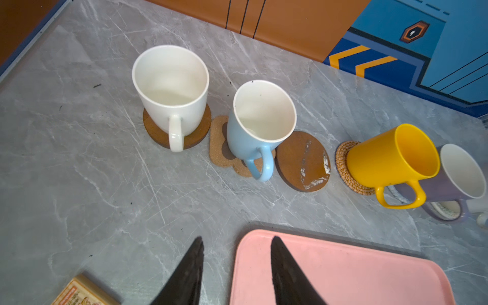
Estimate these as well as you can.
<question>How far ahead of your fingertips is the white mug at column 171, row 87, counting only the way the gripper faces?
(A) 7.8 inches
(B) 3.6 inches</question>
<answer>(A)</answer>
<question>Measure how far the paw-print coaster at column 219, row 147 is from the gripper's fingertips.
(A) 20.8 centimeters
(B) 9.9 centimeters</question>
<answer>(A)</answer>
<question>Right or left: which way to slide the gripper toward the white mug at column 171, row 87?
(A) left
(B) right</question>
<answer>(A)</answer>
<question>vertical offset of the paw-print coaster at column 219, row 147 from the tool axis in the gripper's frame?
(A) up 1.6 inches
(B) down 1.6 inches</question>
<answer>(B)</answer>
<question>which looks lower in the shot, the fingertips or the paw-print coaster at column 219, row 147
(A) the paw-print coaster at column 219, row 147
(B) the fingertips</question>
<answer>(B)</answer>
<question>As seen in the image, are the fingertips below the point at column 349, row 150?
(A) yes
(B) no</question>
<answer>(A)</answer>
